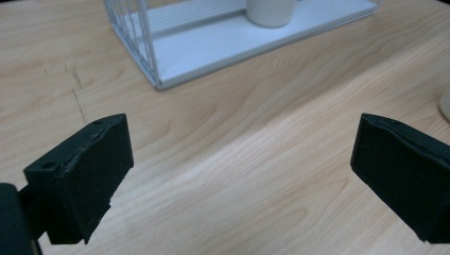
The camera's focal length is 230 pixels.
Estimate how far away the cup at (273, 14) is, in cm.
30.0
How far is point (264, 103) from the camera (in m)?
0.24
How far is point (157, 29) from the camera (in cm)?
29.4
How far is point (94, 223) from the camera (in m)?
0.07
